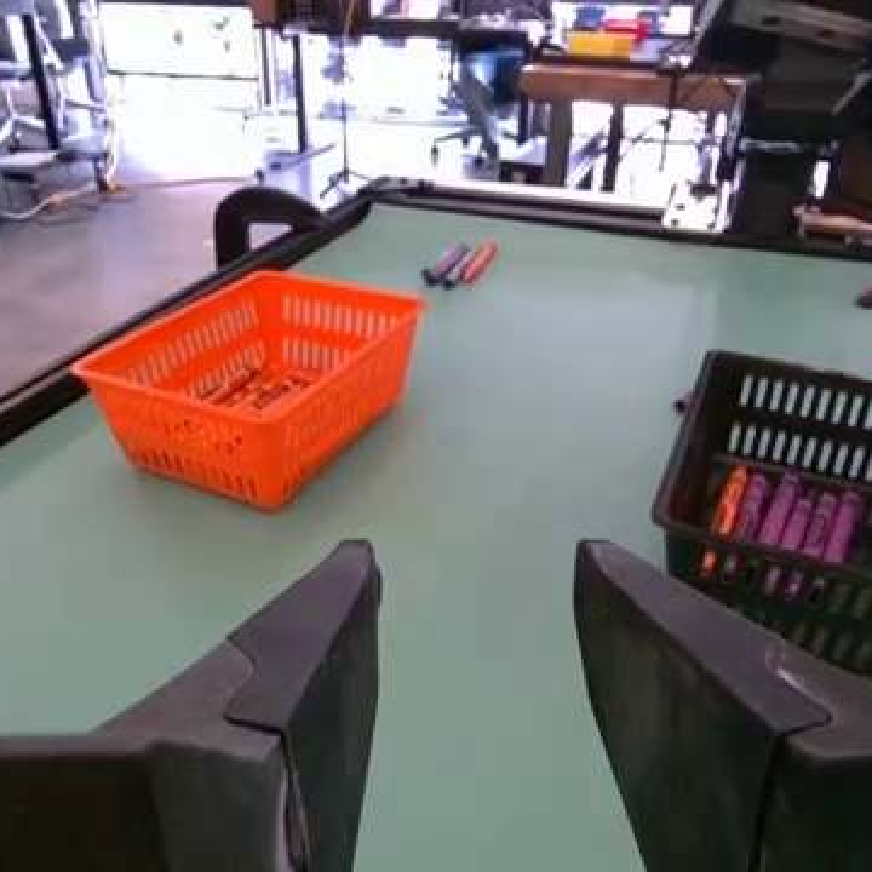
Question: Find: distance between gripper tips and the black bin at [846, 507]. Measure in cm. Roughly is fine.
Answer: 32

